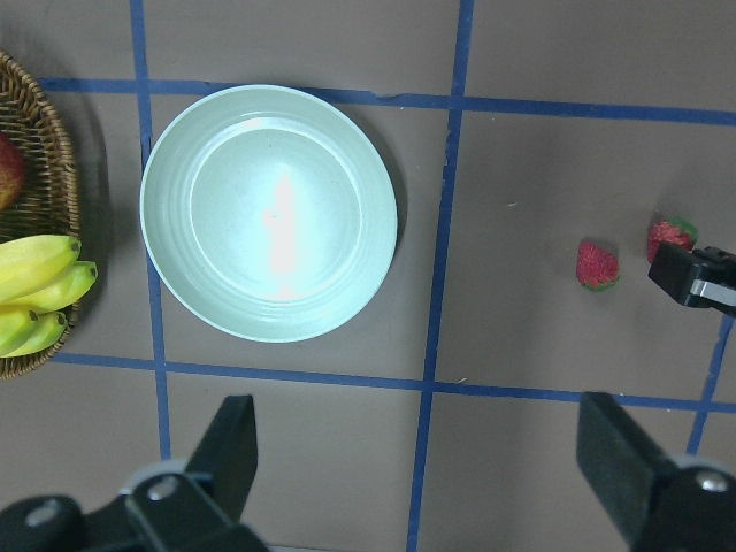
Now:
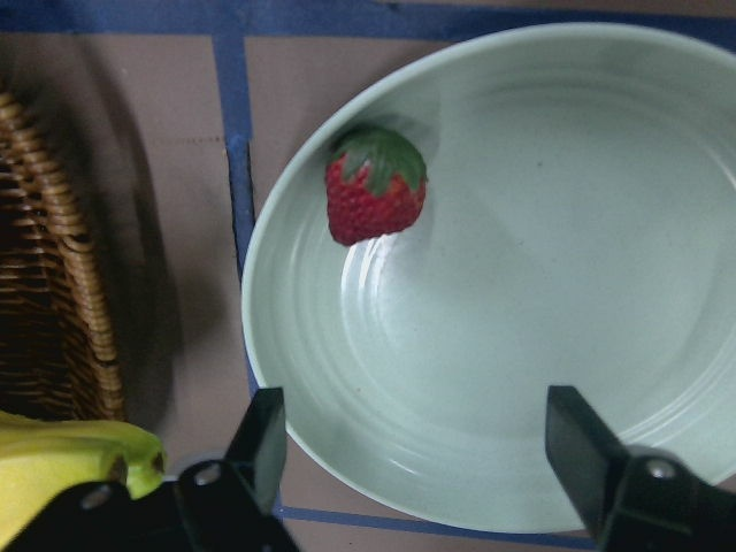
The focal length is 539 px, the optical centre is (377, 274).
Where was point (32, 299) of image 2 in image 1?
[40, 216]
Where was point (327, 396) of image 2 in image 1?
[182, 264]
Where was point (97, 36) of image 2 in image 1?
[89, 93]
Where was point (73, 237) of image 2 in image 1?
[68, 165]
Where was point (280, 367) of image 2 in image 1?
[157, 242]
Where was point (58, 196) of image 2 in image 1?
[65, 146]
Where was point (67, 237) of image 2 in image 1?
[66, 164]
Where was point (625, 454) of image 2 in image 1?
on the gripper
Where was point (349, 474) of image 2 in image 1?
[192, 307]
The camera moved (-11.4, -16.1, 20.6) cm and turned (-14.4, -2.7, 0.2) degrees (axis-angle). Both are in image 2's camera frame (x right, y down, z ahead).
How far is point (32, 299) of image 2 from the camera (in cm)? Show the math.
Match in image 1: (40, 216)
Lens distortion: small
Corrected for the turn = (40, 216) rotated by (14.4, 2.7, -0.2) degrees = (55, 77)
Disparity in y = 77 - 299 = -222 px
Pixels from centre = 77 - 274 = -197 px
Depth = (focal length * move down - pixels from centre * move ahead) / disparity = (539 * (-16.1) - (-197) * 20.6) / (-222) = (-8677.9 - (-4058.2)) / (-222) = -4619.7 / (-222) = 20.8 cm
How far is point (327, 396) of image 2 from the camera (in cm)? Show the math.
Match in image 1: (182, 264)
Lens distortion: small
Corrected for the turn = (182, 264) rotated by (14.4, 2.7, -0.2) degrees = (204, 127)
Disparity in y = 127 - 396 = -269 px
Pixels from centre = 127 - 274 = -147 px
Depth = (focal length * move down - pixels from centre * move ahead) / disparity = (539 * (-16.1) - (-147) * 20.6) / (-269) = (-8677.9 - (-3028.2)) / (-269) = -5649.7 / (-269) = 21.0 cm
